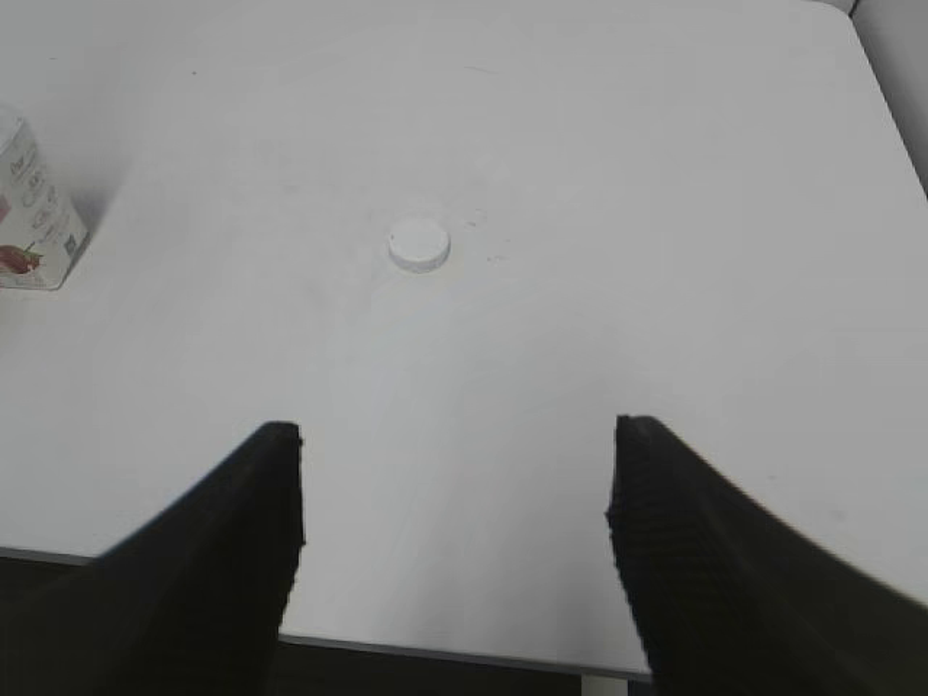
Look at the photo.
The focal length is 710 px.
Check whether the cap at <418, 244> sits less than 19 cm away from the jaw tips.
No.
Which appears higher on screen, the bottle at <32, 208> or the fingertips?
The bottle at <32, 208>.
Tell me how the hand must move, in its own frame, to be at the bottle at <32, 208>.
Left: 23.0 cm, down: 3.3 cm, forward: 29.1 cm.
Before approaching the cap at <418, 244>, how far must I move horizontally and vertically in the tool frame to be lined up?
Left: 2.1 cm, down: 7.2 cm.
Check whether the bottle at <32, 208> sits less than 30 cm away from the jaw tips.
No.
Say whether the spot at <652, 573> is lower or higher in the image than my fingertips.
Lower.
